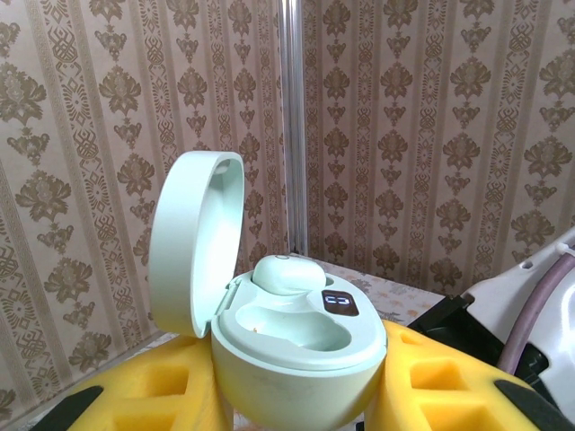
### Determine whether the surface at (331, 47) is located at a distance greater than 1.6 meters from the camera. Reply YES or NO.
NO.

### Is the gap between the camera and the mint charging case near (301, 356) smaller than 0.04 meters? Reply YES or NO.
NO.

### What's the z-distance of the surface at (209, 277) from the camera?
0.088 meters.

### Based on this photo, what's the distance between the surface at (267, 233) and the mint charging case near (301, 356)?
0.851 meters.

### Which would the camera see as farther away: the surface at (162, 286) or the surface at (267, 233)?
The surface at (267, 233).

### Let me check the distance from the surface at (162, 286) to the surface at (524, 132).
0.722 meters.

### Is the surface at (429, 215) in front of the surface at (30, 373), as seen from the camera? Reply YES or NO.
NO.

